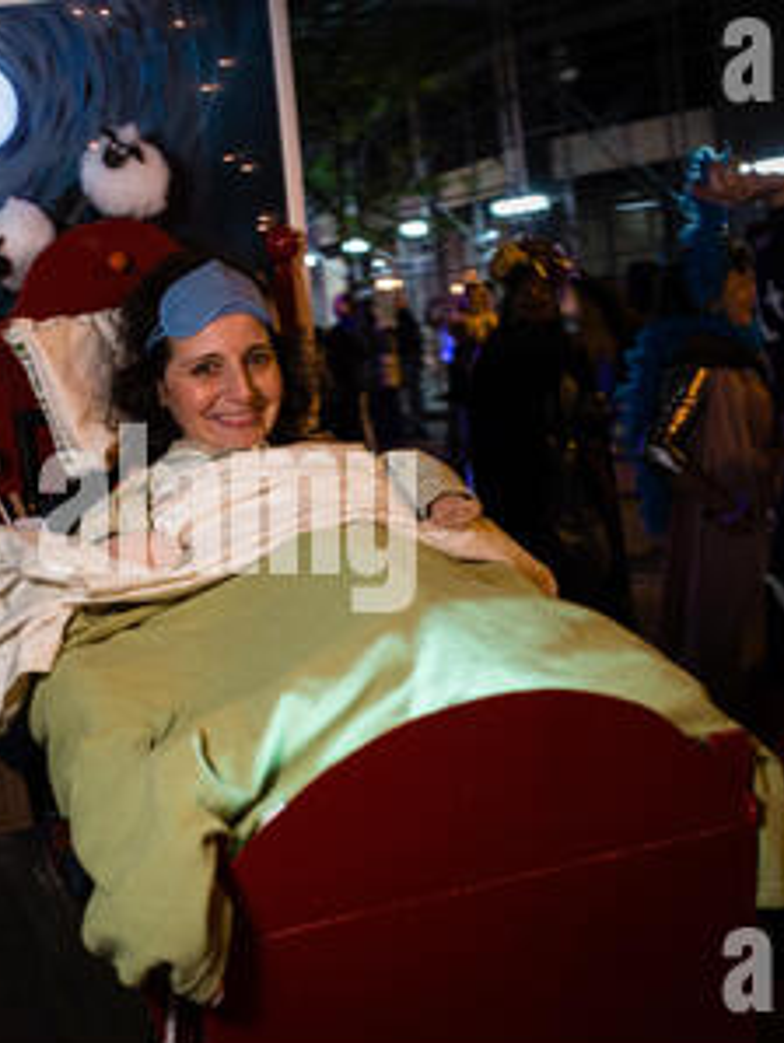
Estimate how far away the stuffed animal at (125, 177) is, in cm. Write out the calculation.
Edge pixels: (126, 122), (125, 218)
Physical span: about 30.7 cm
Apparent span = sqrt((126 - 125)^2 + (218 - 122)^2) = 96 px
Focal length: about 1210 px
Depth = focal length * physical span / apparent span = 1210 * 30.7 / 96 = 386.9 cm
